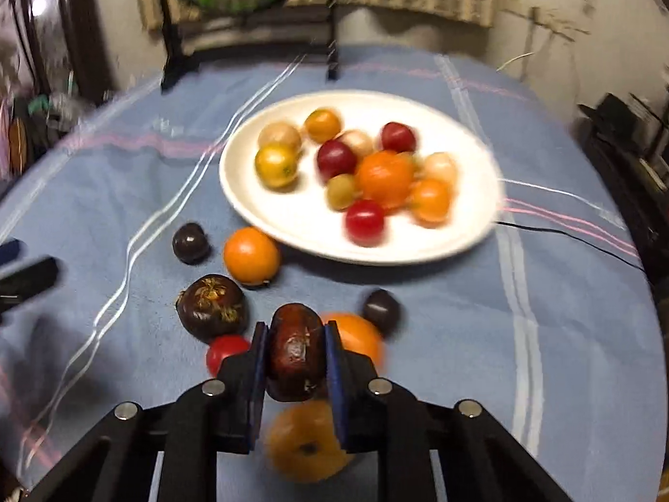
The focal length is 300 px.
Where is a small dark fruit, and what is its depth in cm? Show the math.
Position in the image: (191, 243)
Edges: (179, 227), (202, 262)
Span in pixels = sqrt((202 - 179)**2 + (262 - 227)**2) = 42 px
Physical span ~ 3.2 cm
Distance from the camera = focal length * physical span / span in pixels = 300 * 3.2 / 42 = 22.9 cm
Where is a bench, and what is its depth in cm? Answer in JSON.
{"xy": [472, 351], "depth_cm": 15.8}
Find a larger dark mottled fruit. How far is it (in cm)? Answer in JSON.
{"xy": [212, 307], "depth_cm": 17.1}
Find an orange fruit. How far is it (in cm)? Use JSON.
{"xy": [304, 441], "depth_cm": 11.5}
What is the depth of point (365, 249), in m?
0.209
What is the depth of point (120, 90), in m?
1.315
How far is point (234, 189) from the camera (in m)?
0.226
